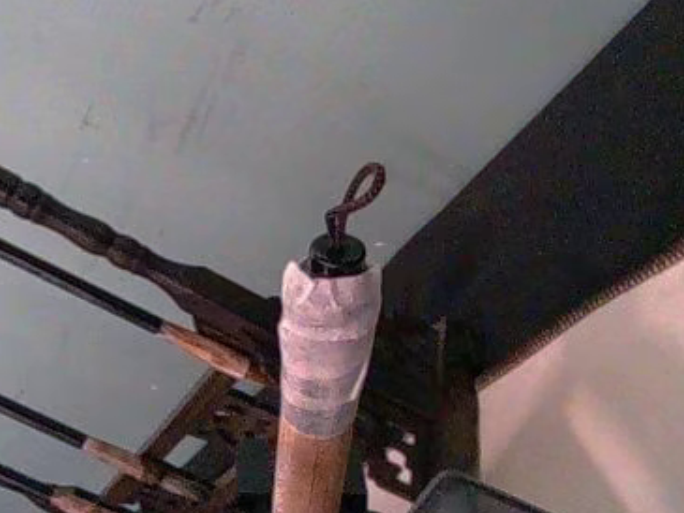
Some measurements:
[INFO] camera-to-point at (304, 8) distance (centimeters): 38.3
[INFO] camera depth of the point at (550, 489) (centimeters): 26.2
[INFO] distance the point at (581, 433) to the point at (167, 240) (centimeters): 34.9
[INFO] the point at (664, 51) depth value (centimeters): 32.2
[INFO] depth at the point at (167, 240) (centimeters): 53.2
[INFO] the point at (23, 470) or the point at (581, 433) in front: point at (581, 433)
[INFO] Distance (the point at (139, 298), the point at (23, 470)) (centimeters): 42.9
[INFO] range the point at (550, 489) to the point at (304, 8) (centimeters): 25.8
